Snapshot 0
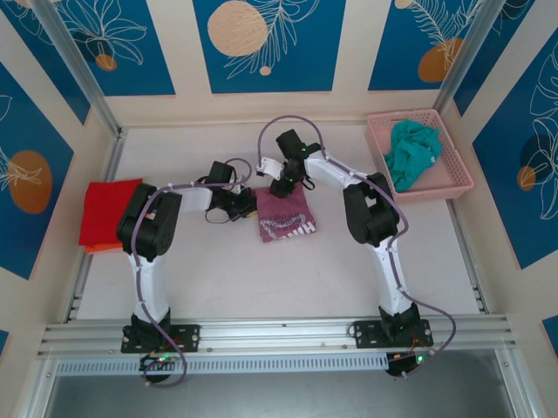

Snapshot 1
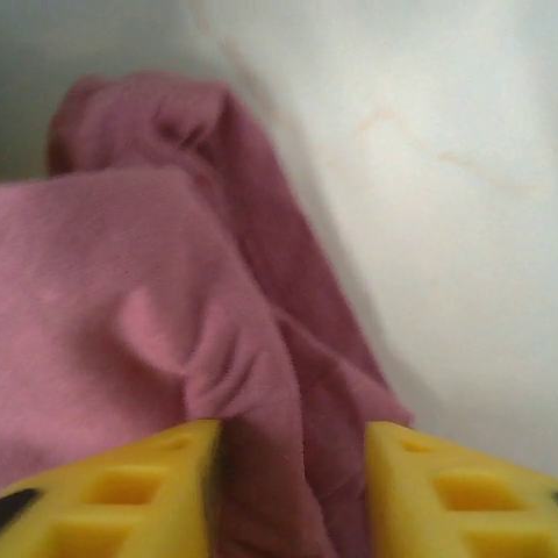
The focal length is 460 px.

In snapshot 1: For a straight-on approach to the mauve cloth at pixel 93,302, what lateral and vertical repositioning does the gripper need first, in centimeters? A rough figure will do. left: 3, up: 3
